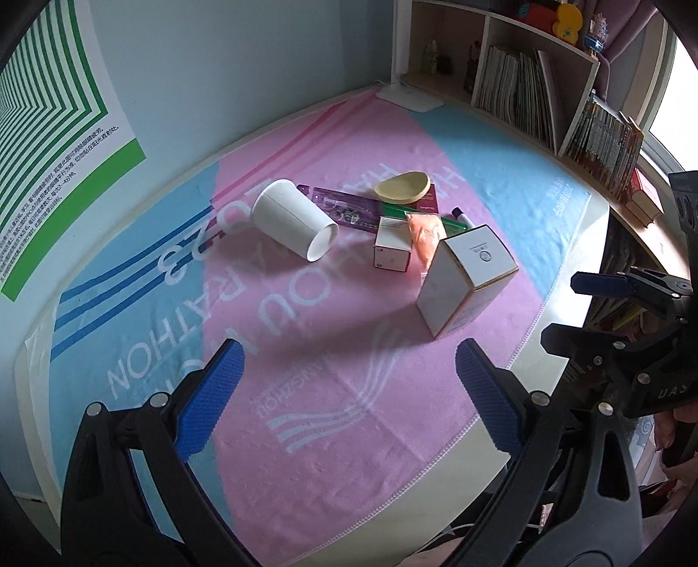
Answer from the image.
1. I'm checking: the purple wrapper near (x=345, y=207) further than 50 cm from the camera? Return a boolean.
false
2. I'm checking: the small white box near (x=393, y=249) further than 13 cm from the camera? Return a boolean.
true
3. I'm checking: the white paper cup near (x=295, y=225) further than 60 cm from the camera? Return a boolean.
false
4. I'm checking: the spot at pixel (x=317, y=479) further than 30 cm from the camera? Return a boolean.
false
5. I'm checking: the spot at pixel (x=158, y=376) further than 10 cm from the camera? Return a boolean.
true
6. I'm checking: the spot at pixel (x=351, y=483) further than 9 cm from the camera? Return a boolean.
true
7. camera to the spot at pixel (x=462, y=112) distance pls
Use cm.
approx. 52.4 cm
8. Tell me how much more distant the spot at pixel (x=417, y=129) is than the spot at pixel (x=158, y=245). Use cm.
approx. 12.5 cm
